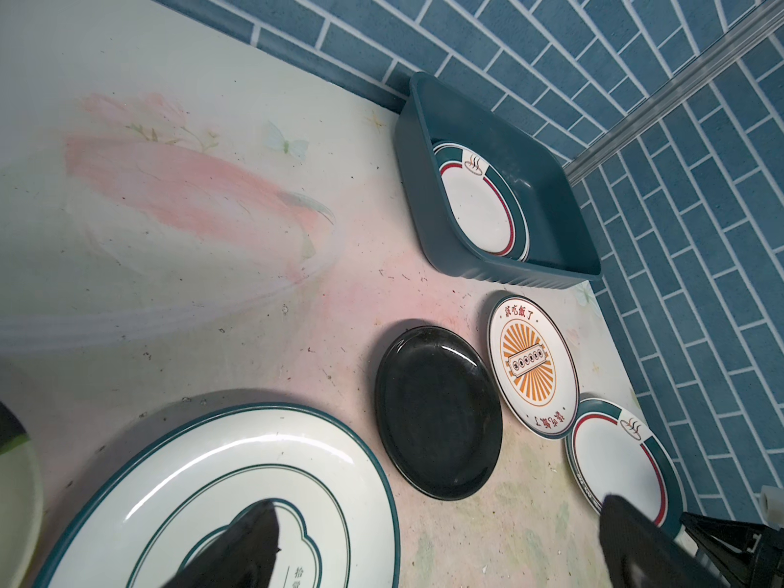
Question: Could you say whether the black plate at <438, 415> or the teal-lettered plate at <281, 454> is closer to the end effector tips?
Answer: teal-lettered plate

